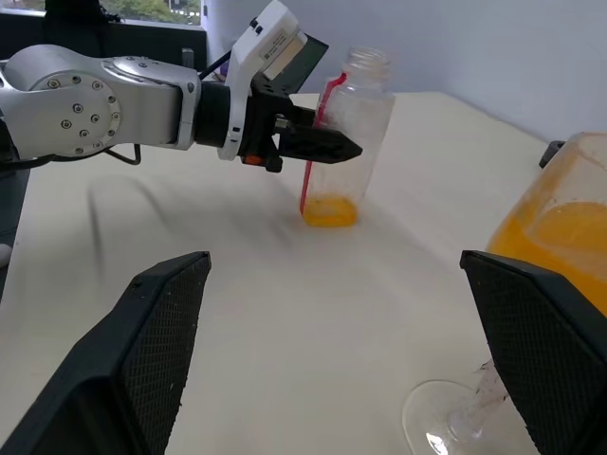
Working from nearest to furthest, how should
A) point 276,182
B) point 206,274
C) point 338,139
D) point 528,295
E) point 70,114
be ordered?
point 528,295
point 206,274
point 70,114
point 338,139
point 276,182

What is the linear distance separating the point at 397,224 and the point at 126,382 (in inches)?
14.06

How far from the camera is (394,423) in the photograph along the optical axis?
0.22m

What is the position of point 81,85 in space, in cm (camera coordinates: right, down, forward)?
(-14.3, -9.3, 24.4)

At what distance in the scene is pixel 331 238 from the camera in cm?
35.7

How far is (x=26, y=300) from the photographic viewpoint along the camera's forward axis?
0.26m

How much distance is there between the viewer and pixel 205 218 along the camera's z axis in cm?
35.6

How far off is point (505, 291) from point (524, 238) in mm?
72

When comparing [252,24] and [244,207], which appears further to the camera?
[244,207]

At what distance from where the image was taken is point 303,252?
0.34 metres

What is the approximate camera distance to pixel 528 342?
75 mm

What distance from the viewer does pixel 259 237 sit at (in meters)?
0.34

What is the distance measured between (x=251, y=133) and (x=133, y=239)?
0.447ft

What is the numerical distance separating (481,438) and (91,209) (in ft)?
1.17

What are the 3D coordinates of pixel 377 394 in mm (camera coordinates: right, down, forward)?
(49, 105, 232)

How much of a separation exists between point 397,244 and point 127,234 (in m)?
0.25

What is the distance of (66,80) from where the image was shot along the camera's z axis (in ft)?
0.78

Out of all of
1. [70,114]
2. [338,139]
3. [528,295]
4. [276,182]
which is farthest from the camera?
[276,182]

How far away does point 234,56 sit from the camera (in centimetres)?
29.4

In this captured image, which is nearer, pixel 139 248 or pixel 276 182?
pixel 139 248

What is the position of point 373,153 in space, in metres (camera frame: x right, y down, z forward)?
(0.071, -0.070, 0.360)

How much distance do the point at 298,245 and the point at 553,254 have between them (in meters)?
0.23

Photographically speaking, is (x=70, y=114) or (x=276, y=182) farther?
(x=276, y=182)
